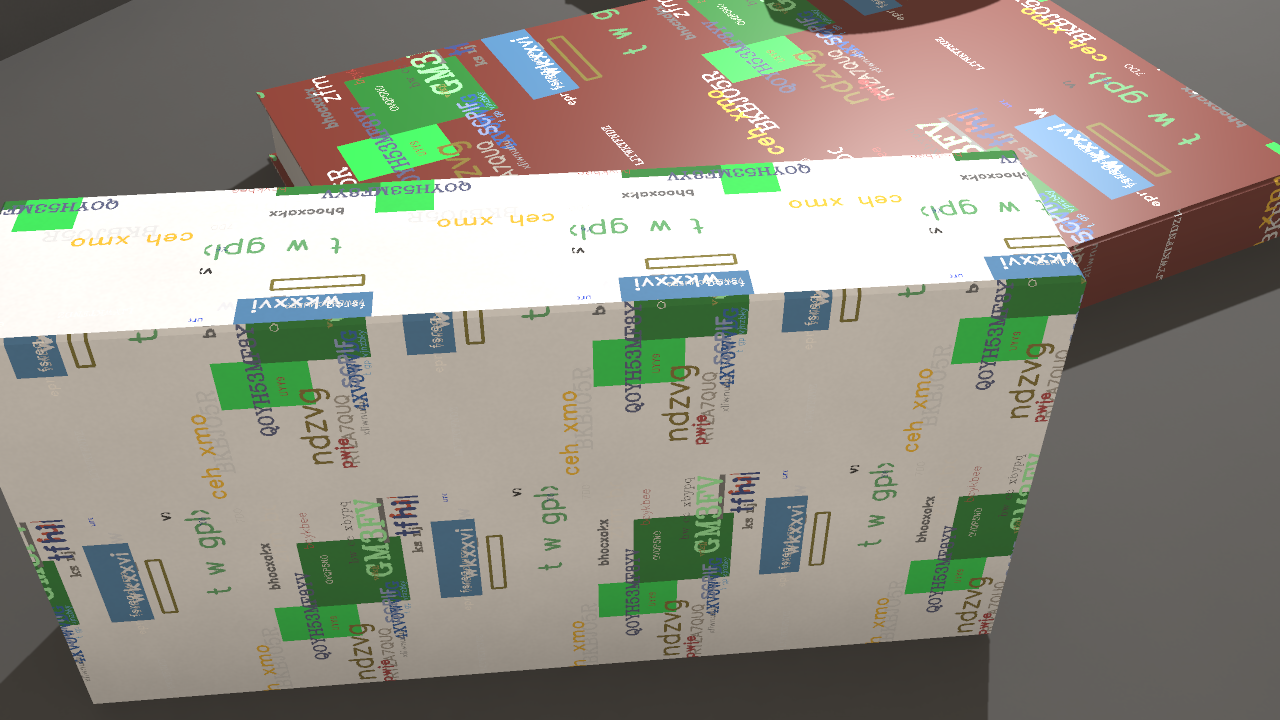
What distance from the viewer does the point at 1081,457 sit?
318mm

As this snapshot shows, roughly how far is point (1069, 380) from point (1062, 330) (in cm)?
11.7

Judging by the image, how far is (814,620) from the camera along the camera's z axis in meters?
0.271

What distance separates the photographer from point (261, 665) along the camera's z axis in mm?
263

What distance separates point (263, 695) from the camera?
26.8 centimetres

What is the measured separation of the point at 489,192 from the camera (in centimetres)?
23.7

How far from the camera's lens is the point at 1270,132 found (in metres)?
0.423

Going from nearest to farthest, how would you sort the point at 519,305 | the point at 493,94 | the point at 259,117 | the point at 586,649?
the point at 519,305 → the point at 586,649 → the point at 493,94 → the point at 259,117

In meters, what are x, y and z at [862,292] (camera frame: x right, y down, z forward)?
(0.035, -0.011, 0.217)

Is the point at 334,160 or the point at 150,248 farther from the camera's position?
the point at 334,160

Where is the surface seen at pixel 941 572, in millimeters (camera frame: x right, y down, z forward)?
(57, 40, 265)

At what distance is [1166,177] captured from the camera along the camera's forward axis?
365 millimetres

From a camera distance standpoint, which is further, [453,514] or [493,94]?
[493,94]

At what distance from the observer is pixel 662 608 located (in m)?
0.263

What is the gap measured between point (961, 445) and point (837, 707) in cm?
6.0

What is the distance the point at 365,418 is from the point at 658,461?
5.0 cm

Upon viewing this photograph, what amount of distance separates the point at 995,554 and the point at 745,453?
59 mm
